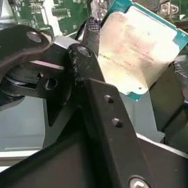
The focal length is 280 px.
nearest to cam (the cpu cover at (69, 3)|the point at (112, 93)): point at (112, 93)
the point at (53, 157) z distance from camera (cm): 7.0
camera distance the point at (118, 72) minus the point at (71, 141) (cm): 7.3
